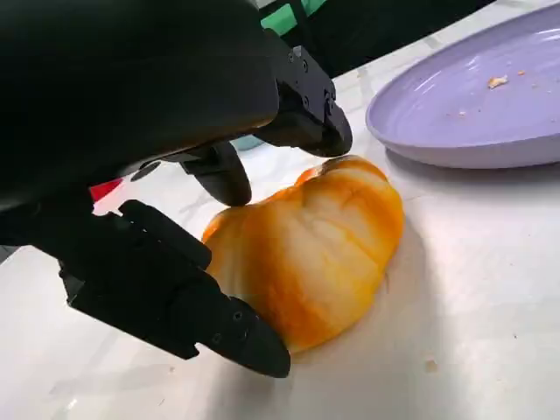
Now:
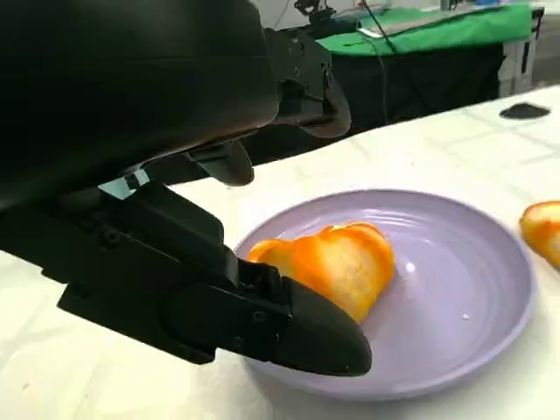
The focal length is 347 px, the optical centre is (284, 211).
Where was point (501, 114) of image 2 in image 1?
out of view
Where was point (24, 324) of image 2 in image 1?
[198, 197]
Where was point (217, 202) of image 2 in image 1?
[349, 90]
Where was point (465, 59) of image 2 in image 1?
out of view
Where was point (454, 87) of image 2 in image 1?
out of view
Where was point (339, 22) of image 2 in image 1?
out of view
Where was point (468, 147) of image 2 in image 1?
out of view
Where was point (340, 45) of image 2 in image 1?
out of view
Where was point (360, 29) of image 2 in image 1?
out of view
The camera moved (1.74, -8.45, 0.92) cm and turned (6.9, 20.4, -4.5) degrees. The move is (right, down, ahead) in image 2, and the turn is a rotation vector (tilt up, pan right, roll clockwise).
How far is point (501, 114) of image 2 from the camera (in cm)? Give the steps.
Same point in image 1: out of view, so can't triangulate
Estimated depth: about 48.1 cm
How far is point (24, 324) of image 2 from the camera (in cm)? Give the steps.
Same point in image 1: (198, 197)
Lens distortion: small
Corrected for the turn = (198, 197) rotated by (-6.9, -20.4, 4.5) degrees = (47, 227)
Disparity in y = 227 - 324 = -97 px
Pixels from centre = 227 - 211 = 16 px
Depth = (focal length * move down - pixels from centre * move ahead) / disparity = (347 * (-8.45) - 16 * 0.92) / (-97) = (-2932.15 - 14.72) / (-97) = -2946.87 / (-97) = 30.4 cm
